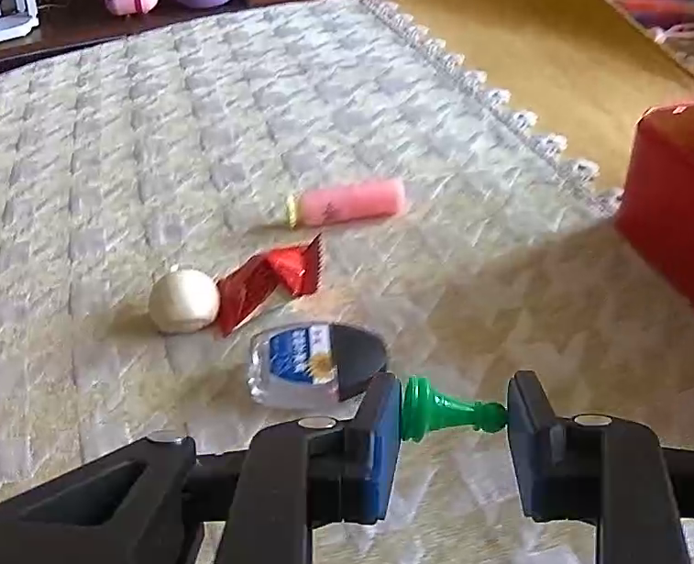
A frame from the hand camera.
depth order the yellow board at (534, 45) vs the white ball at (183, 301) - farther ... The yellow board
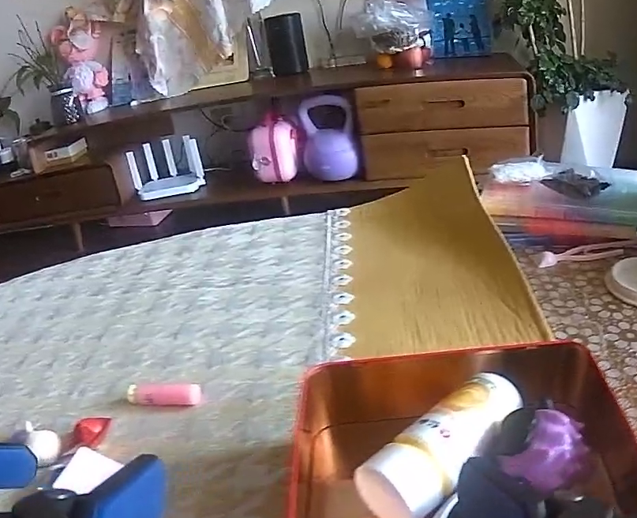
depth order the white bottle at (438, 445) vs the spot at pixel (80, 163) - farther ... The spot at pixel (80, 163)
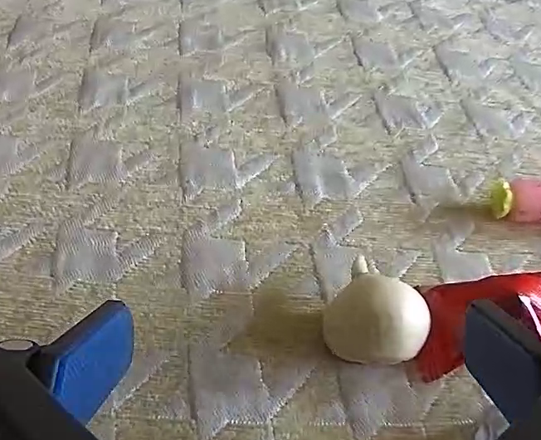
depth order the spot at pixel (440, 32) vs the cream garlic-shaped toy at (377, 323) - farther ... The spot at pixel (440, 32)
